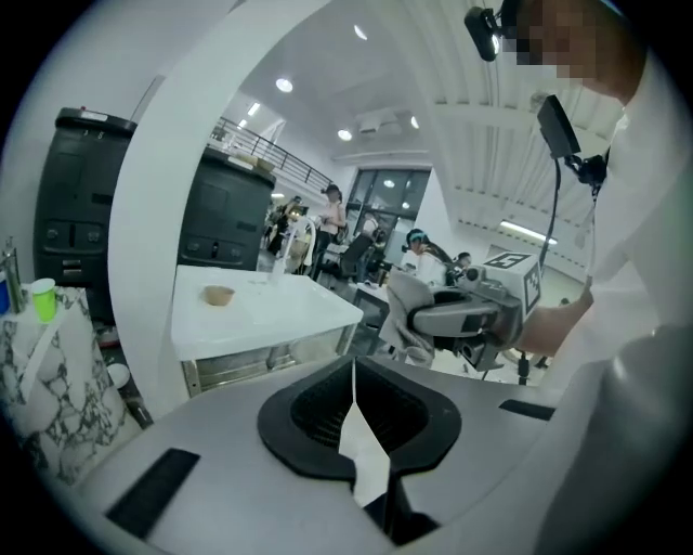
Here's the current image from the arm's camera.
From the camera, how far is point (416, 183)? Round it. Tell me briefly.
Approximately 16 ft.
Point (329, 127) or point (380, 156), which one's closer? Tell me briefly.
The closer one is point (329, 127).
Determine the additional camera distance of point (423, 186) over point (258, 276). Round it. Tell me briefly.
13 ft more distance.
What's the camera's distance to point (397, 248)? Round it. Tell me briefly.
Around 17 ft.
